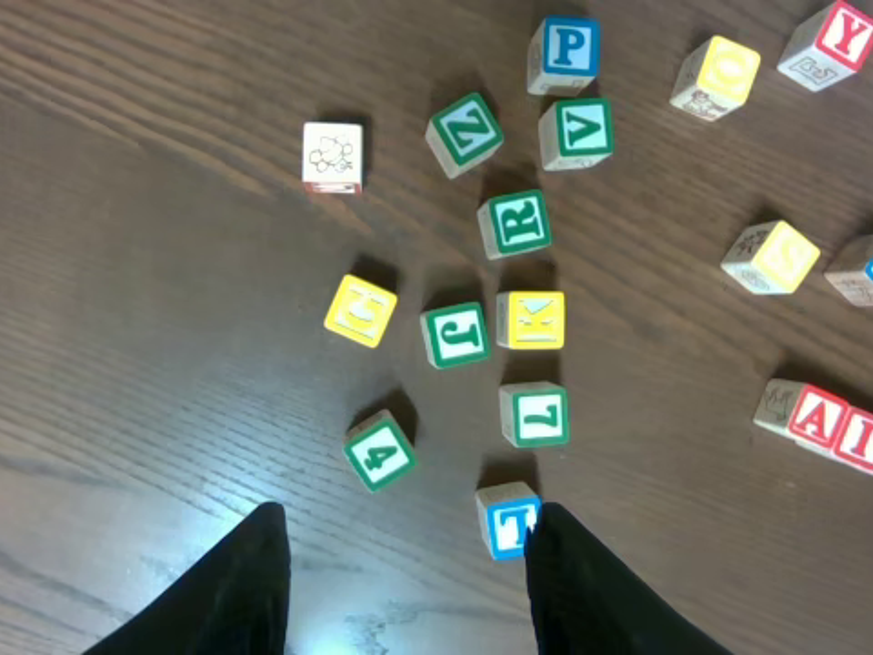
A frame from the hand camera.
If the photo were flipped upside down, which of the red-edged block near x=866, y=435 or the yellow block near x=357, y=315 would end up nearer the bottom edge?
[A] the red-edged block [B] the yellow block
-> [B] the yellow block
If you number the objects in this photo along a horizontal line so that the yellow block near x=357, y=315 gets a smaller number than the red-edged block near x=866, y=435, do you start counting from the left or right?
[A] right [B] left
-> [B] left
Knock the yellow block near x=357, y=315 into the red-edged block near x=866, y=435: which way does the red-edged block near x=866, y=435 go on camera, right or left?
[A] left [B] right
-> [B] right
